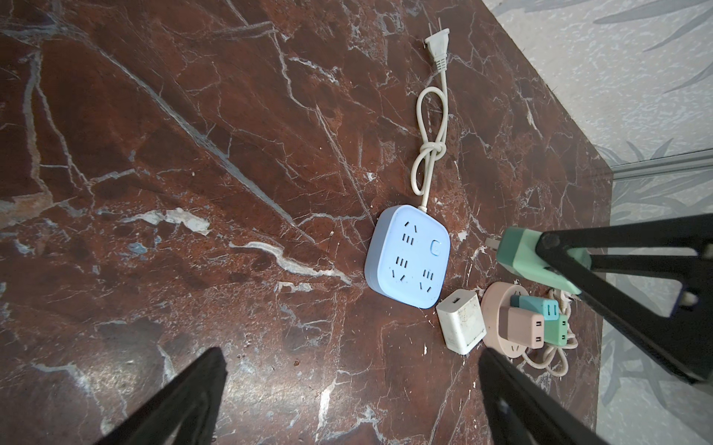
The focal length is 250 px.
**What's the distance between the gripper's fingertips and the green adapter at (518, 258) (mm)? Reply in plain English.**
Distance from the fingertips to the green adapter at (518, 258): 136 millimetres.

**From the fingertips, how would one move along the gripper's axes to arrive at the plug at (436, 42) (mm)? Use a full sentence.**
I can touch the plug at (436, 42) with my fingertips by moving 114 millimetres right, 138 millimetres up and 335 millimetres forward.

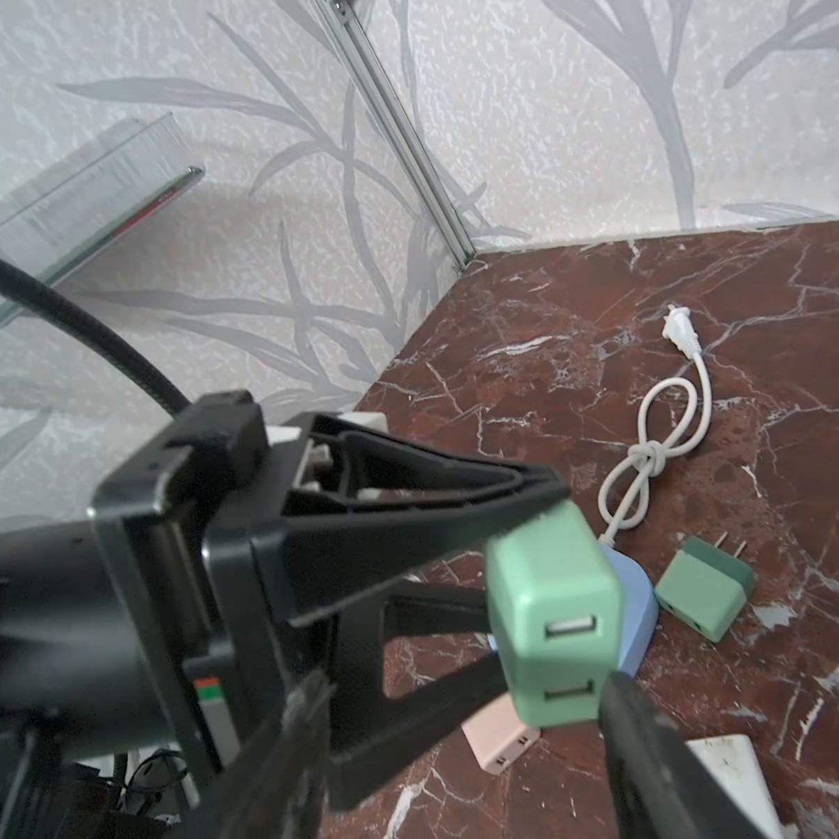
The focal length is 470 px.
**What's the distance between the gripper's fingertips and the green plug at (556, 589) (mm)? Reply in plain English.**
Distance from the fingertips to the green plug at (556, 589): 30 millimetres.

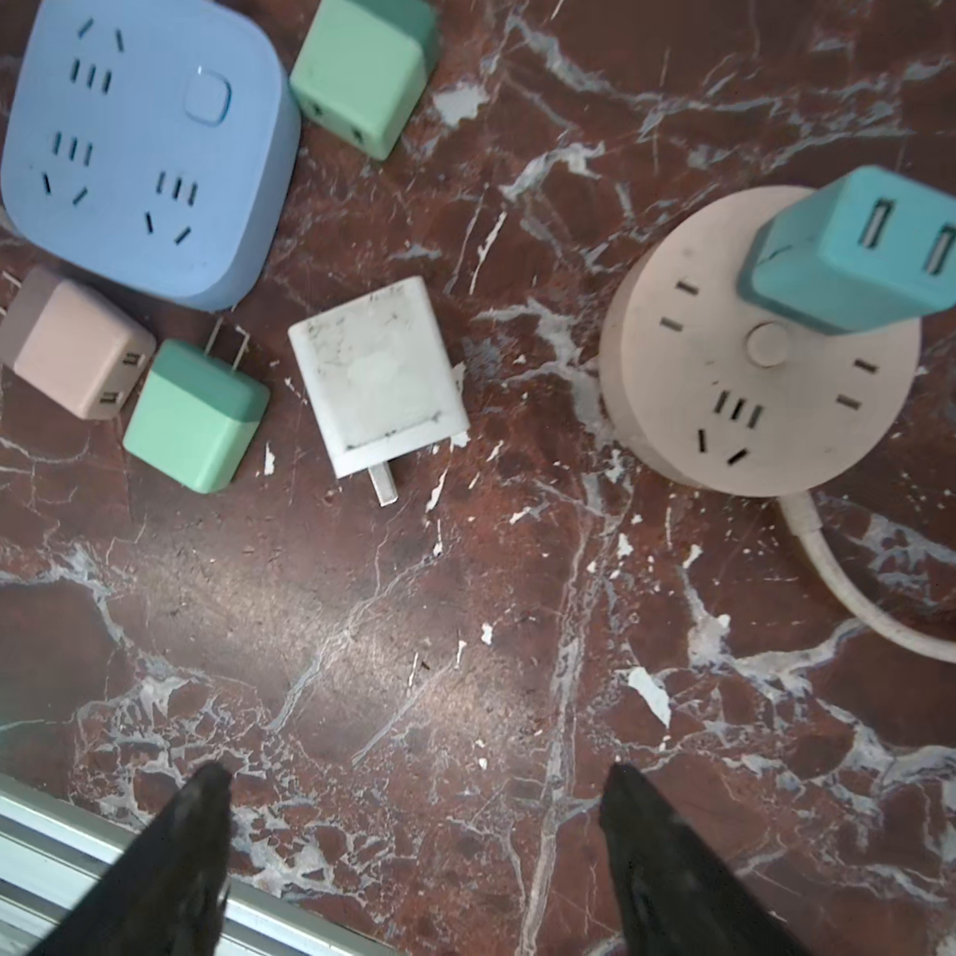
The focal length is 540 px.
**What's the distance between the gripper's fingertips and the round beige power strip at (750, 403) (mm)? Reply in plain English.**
Distance from the fingertips to the round beige power strip: 174 millimetres.

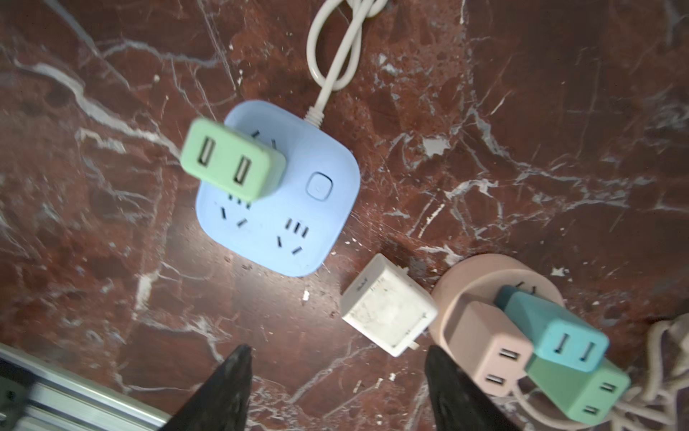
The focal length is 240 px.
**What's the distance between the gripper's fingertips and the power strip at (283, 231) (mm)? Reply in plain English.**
Distance from the fingertips to the power strip at (283, 231): 94 millimetres.

